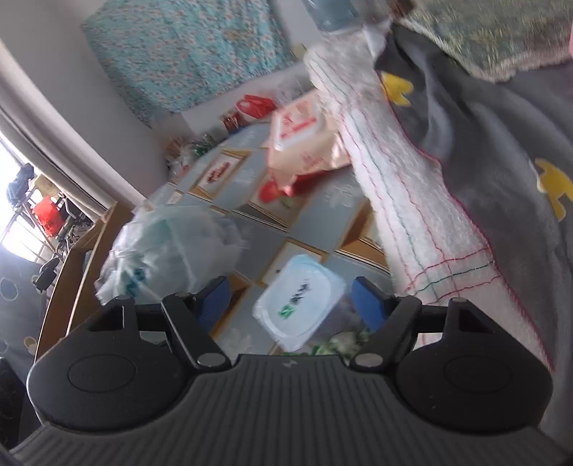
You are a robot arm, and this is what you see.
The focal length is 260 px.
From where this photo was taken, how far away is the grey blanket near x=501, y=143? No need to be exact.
175 mm
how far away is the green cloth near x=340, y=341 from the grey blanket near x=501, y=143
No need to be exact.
215 mm
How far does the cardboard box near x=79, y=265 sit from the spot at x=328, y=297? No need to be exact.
693 mm
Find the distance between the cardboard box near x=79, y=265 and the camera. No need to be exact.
534 mm
